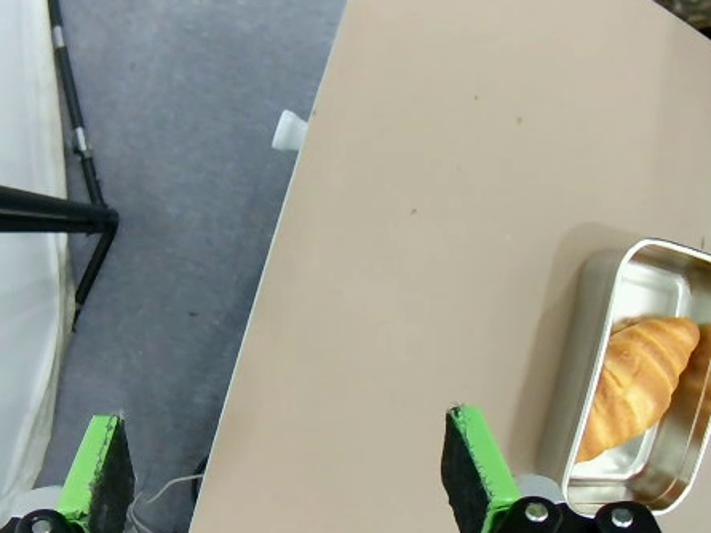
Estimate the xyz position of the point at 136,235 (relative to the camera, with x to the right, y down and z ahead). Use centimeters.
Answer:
(-45.3, -6.5, 114.2)

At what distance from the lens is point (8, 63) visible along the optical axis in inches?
35.83

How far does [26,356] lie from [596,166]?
0.983m

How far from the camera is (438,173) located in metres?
0.353

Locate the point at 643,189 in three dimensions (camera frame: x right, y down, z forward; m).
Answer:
(0.210, -0.056, 0.385)

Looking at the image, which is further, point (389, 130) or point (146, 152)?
point (146, 152)

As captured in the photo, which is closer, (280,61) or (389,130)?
(389,130)

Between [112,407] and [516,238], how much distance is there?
1064 mm

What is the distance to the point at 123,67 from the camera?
1.107 m

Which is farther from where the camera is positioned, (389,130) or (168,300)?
(168,300)

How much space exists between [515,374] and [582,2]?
26.7 cm

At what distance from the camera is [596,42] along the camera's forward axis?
1.213ft

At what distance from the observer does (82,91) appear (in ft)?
3.596

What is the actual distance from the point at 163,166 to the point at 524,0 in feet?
3.072

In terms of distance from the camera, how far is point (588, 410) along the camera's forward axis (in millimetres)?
335

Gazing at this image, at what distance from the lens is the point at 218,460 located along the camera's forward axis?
0.338 meters

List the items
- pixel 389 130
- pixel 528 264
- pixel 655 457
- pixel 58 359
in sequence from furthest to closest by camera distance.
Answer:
pixel 58 359 → pixel 655 457 → pixel 528 264 → pixel 389 130

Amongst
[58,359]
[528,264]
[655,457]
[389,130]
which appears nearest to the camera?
[389,130]

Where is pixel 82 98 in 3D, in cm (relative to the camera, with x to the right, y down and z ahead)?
(-57.5, -36.0, 109.7)

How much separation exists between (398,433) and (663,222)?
9.77 inches

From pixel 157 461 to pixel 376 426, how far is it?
0.999 meters

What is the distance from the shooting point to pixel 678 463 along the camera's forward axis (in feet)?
1.233

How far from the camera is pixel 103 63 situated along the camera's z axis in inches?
43.24
